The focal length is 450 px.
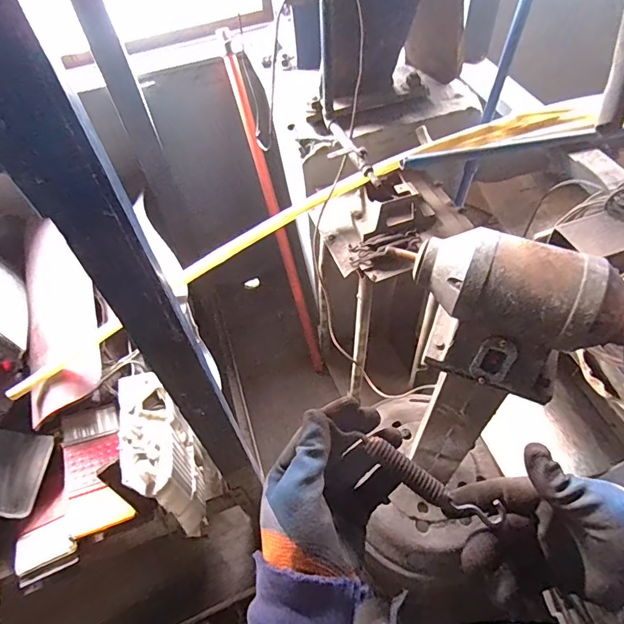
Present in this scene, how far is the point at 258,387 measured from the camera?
169.9cm

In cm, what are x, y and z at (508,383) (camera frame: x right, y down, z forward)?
(28.3, 10.3, 64.2)

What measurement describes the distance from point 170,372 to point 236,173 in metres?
1.078

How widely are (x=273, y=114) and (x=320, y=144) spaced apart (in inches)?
12.90

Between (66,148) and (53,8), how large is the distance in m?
0.920

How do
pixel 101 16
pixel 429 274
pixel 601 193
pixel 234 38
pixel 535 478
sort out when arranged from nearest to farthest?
pixel 535 478 → pixel 429 274 → pixel 601 193 → pixel 101 16 → pixel 234 38

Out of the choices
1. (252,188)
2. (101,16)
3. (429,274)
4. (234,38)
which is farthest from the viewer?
(252,188)

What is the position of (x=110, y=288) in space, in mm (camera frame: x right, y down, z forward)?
(-257, -30, 569)

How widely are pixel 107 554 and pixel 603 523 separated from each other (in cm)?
126.1

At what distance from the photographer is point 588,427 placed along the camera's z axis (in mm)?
1506

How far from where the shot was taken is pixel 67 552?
106.7 centimetres

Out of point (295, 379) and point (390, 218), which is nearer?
point (390, 218)

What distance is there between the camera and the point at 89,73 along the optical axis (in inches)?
45.99

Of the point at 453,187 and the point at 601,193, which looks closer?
the point at 601,193

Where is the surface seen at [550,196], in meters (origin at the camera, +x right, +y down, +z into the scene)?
(0.901, -0.437, 1.684)

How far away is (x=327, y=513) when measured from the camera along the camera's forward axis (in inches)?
12.63

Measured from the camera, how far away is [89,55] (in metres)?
1.137

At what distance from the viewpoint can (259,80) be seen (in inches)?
52.12

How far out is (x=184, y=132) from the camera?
1.467 m

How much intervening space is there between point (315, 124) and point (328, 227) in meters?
0.267

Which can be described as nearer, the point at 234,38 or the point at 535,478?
the point at 535,478

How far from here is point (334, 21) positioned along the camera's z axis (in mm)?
826

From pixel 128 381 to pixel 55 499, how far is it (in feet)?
1.325
